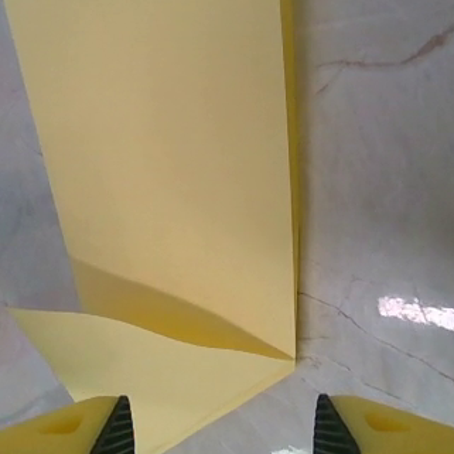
1. Next target the paper located at x=150, y=21: what gripper-frame move gets the fingertips there? (in meters) Format: JSON Positive means right and down and forward.
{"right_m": -0.017, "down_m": -0.055, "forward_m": 0.071}
